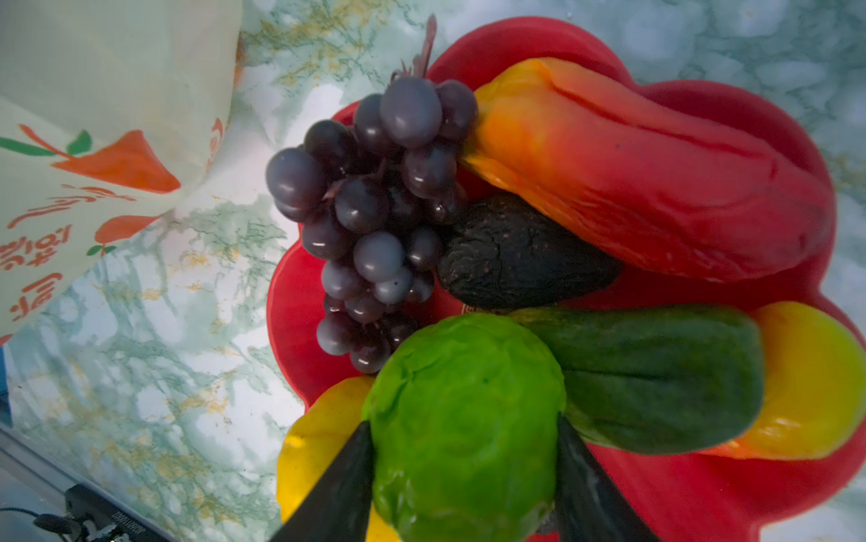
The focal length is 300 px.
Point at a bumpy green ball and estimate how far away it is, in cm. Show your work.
Location: (464, 405)
Endpoints: (370, 427), (556, 427)
Size in pixels = 556 - 370 = 186 px
Real size ≈ 5.2 cm
Depth = focal length · real size / size in pixels = 300 · 5.2 / 186 = 8.4 cm
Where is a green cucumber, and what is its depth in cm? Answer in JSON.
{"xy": [663, 369], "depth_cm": 9.3}
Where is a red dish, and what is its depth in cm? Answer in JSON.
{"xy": [702, 497], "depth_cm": 13.1}
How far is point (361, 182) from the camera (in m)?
0.105
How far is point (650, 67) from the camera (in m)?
0.146
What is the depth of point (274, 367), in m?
0.242
